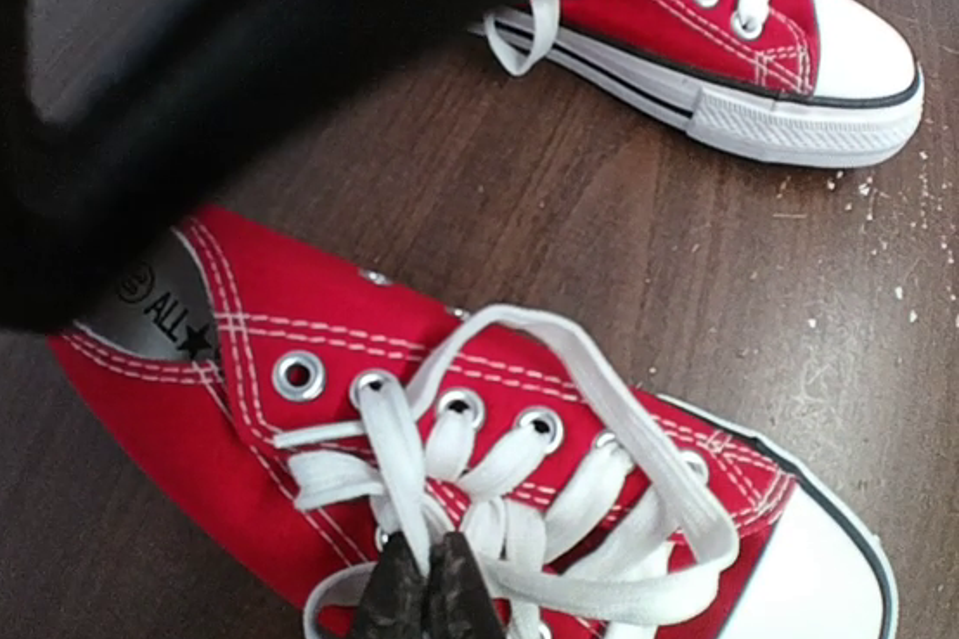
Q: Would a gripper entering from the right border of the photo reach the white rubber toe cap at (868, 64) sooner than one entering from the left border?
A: yes
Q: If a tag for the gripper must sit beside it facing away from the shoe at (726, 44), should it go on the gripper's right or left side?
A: left
